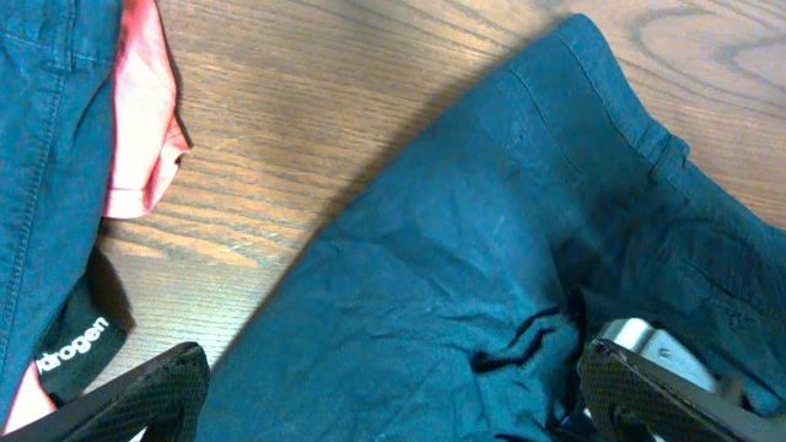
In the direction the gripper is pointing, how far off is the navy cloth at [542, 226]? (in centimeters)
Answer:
21.9 centimeters.
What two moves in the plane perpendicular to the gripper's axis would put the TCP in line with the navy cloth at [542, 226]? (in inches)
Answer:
4.7 inches to the right, 2.9 inches down.
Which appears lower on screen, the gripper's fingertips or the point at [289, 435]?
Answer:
The point at [289, 435].
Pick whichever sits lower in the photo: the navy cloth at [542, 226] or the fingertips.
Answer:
The fingertips.
